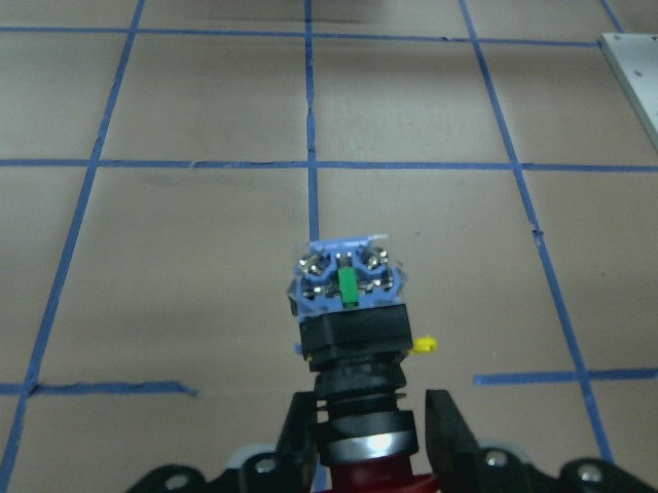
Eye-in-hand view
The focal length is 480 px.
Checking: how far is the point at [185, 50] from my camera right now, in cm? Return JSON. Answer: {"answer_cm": 63}
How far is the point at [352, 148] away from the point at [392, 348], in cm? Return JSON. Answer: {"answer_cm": 44}
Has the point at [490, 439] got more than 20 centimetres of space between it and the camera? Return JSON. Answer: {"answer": true}
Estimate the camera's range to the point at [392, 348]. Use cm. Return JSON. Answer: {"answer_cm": 14}
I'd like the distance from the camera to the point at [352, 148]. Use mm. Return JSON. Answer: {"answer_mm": 559}
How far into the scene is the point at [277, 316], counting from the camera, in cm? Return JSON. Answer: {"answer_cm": 44}
